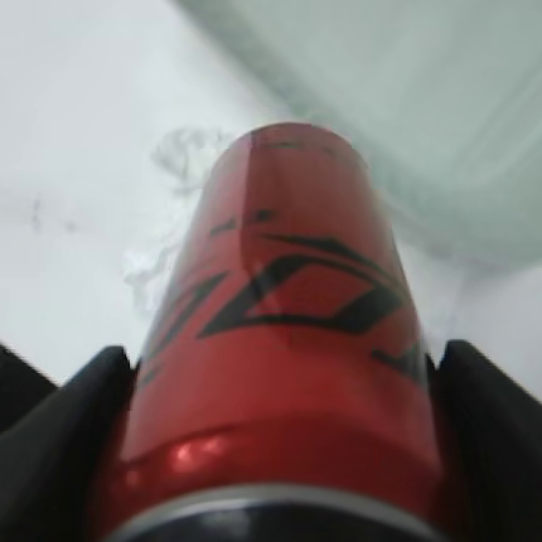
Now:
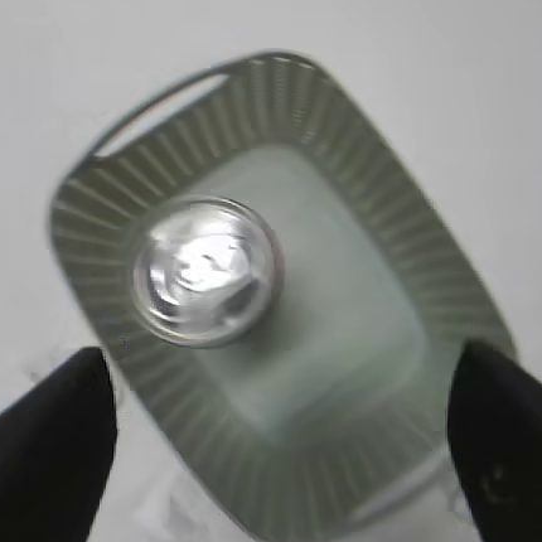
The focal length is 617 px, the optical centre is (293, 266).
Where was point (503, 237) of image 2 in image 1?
out of view
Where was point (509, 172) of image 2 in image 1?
out of view
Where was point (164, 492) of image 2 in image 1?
hidden
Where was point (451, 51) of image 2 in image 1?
out of view
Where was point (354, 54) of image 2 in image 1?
out of view
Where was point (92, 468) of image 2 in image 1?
on the gripper
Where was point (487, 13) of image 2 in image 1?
out of view
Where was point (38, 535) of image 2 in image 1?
on the gripper
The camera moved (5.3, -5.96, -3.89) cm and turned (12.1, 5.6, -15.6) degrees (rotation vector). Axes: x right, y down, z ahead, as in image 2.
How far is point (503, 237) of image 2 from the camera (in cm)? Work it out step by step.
In image 1: out of view, so can't triangulate
Depth by eye ≈ 35.6 cm
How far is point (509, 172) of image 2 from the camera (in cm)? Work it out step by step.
In image 1: out of view, so can't triangulate
Depth by eye ≈ 35.7 cm
